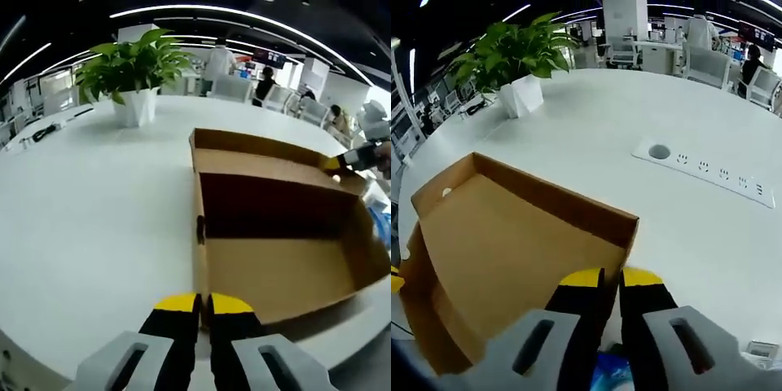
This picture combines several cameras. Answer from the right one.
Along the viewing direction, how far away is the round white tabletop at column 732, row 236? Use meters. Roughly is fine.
0.17 m

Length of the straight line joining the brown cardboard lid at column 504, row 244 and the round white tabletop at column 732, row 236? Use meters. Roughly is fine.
0.29 m

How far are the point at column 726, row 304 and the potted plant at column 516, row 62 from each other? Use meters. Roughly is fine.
0.65 m

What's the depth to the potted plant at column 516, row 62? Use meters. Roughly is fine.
0.34 m

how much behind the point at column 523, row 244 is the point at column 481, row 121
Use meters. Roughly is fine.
0.43 m

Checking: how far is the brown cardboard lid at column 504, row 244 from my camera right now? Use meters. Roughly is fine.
0.17 m

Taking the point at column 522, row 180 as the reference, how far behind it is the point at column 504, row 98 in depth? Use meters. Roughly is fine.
0.23 m

